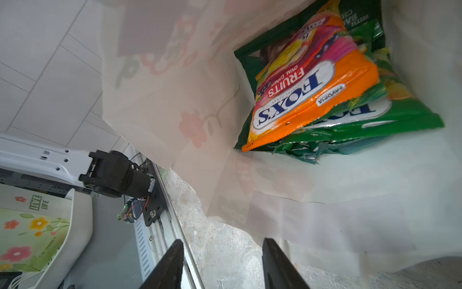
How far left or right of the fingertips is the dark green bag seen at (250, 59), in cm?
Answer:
5.0 right
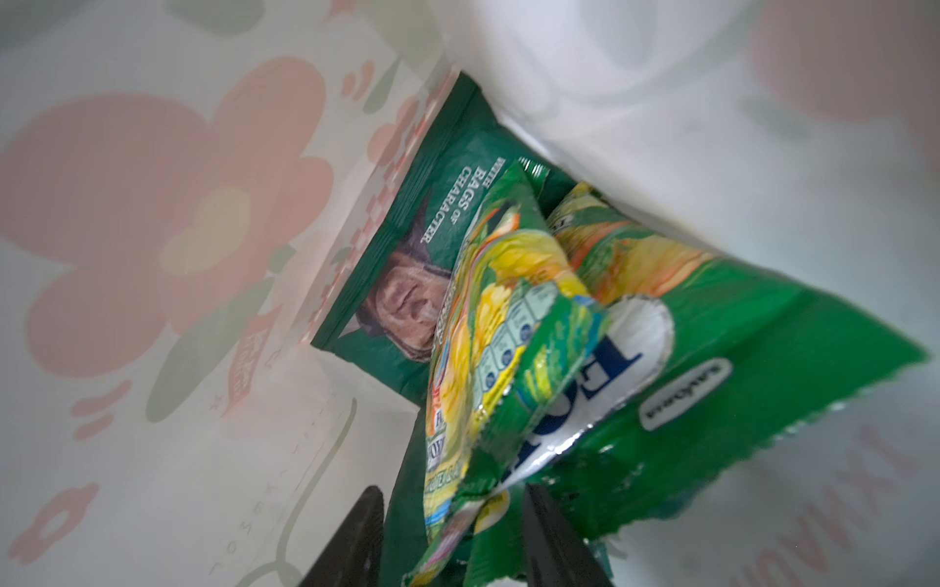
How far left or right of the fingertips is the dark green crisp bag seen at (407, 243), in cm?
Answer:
2.6 left
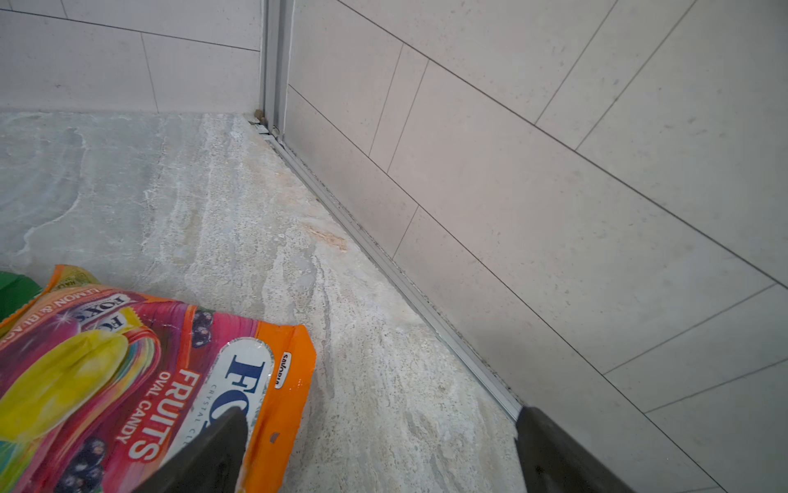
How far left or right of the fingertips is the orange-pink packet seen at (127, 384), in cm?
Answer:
13.4 left
